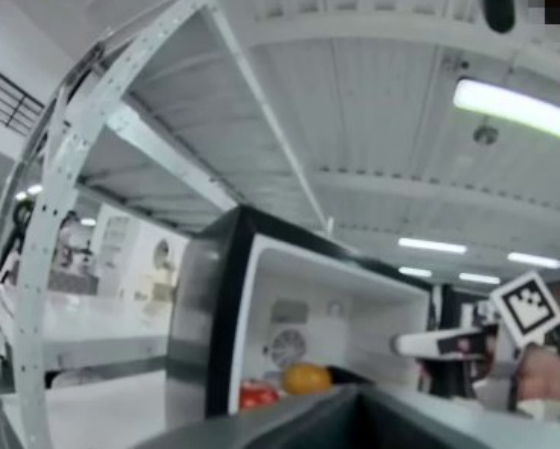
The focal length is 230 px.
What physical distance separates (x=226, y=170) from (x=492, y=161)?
2.459 metres

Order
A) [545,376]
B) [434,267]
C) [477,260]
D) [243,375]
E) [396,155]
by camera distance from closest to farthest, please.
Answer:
[545,376] < [243,375] < [396,155] < [477,260] < [434,267]

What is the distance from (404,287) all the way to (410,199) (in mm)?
3032

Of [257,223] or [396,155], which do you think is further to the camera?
[396,155]

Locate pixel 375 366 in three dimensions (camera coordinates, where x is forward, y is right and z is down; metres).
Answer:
(0.404, 0.194, 0.309)

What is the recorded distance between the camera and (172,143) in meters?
1.224

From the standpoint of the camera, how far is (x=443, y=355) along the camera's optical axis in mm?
163

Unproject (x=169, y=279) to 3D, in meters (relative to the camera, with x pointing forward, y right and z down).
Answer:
(3.961, -1.945, 0.876)

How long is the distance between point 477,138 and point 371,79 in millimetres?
914

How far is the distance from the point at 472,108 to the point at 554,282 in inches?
208.81

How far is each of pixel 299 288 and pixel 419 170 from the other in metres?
2.555

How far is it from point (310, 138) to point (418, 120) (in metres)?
1.127

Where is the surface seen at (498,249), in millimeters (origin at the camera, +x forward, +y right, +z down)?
(3053, 4076, 288)

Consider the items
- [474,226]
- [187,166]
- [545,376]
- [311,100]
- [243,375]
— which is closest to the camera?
[545,376]

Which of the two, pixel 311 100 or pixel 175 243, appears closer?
pixel 311 100

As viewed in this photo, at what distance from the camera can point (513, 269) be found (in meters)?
3.402

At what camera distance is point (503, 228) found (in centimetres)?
254.0

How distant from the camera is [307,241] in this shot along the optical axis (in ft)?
0.779

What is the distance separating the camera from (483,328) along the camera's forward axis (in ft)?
0.503

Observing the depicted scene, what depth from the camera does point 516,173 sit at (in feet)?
5.436

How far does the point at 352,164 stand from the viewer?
8.826ft

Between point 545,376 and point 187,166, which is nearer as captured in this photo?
point 545,376

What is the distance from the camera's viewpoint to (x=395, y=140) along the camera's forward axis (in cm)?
209.2
